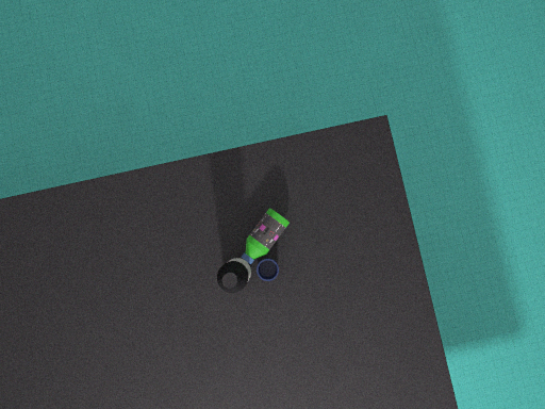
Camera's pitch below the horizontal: 86 degrees
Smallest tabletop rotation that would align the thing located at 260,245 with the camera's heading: 36 degrees
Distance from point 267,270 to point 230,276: 22 cm
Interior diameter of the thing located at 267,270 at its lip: 5 cm
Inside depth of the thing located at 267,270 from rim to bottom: 4 cm
